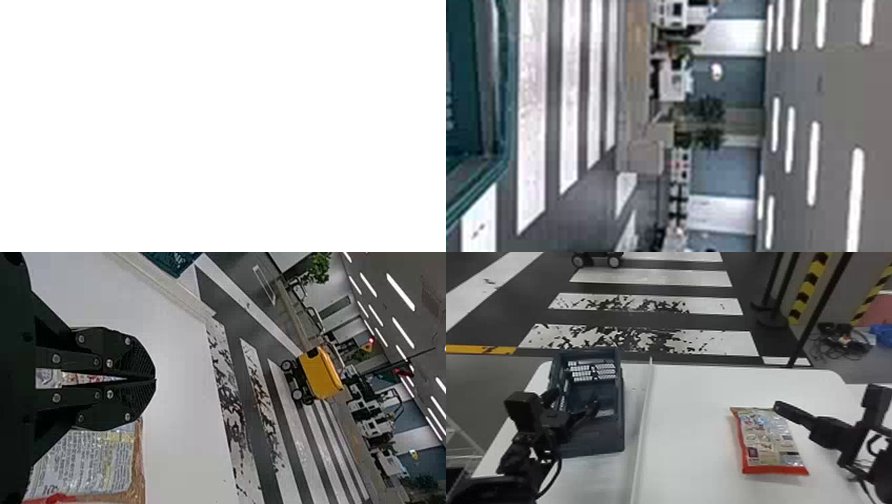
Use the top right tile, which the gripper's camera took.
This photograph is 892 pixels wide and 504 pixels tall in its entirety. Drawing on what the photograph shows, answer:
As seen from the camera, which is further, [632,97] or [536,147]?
[632,97]

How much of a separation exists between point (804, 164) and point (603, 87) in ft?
15.959

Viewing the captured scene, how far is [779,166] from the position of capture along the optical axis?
11.856 meters

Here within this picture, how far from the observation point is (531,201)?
3.330 meters

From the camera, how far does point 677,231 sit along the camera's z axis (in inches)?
524.53

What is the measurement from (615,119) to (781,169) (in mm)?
6049

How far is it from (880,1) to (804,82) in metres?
3.917

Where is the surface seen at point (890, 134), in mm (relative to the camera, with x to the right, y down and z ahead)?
(1950, 68, 5363)

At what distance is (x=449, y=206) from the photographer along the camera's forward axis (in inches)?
11.60

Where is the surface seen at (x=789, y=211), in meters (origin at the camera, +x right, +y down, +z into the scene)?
(2.049, 1.508, 10.261)

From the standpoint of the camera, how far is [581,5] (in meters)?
4.343

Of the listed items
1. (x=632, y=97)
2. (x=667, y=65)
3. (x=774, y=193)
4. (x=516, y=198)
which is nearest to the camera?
(x=516, y=198)

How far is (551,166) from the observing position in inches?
146.38

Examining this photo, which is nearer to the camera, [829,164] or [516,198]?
[516,198]

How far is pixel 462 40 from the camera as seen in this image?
1.129 feet

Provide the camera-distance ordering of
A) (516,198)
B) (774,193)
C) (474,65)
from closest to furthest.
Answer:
(474,65) → (516,198) → (774,193)

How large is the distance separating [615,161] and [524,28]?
3649mm

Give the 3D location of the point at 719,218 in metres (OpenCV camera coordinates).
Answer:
(1.240, 2.438, 14.867)

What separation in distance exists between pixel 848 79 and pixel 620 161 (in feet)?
9.396

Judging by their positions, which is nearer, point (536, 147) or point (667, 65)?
point (536, 147)

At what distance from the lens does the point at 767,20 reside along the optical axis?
46.181 feet

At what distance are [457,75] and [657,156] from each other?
6.344m

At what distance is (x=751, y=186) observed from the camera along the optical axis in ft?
48.055
